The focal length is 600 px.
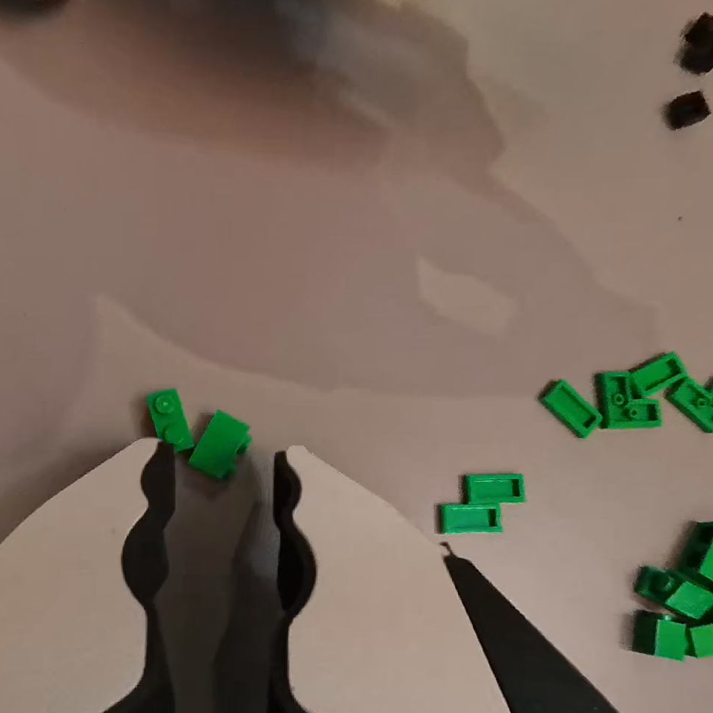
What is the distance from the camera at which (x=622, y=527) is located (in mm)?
180

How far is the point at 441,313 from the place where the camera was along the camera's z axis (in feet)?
0.607

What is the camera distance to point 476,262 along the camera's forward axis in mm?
193

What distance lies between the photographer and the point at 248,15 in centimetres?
19.7

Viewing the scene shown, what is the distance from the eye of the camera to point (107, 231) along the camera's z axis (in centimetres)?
16.4

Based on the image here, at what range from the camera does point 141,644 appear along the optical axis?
0.220 ft
